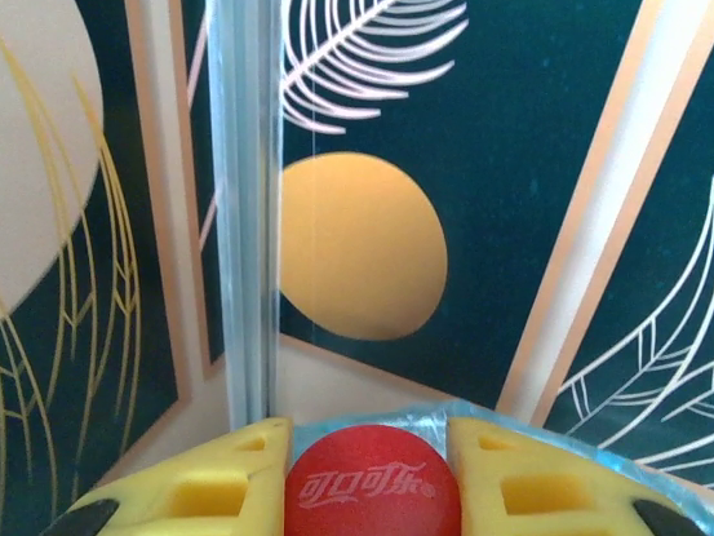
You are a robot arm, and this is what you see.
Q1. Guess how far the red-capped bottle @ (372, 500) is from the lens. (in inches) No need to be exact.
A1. approximately 3 inches

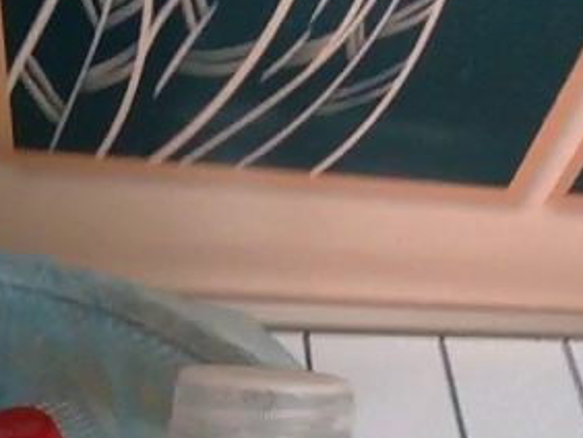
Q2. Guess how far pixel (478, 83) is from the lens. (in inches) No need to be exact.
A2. approximately 18 inches

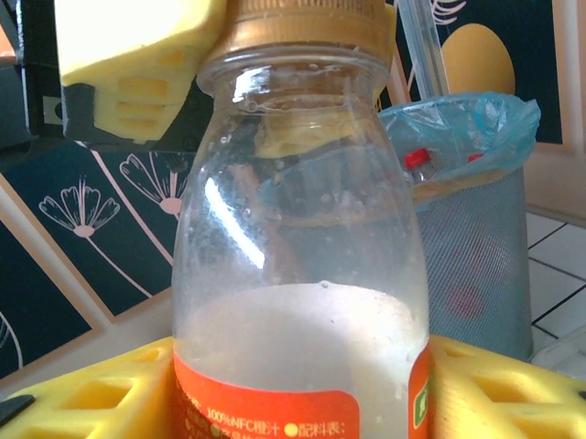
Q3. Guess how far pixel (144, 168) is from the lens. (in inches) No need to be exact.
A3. approximately 24 inches

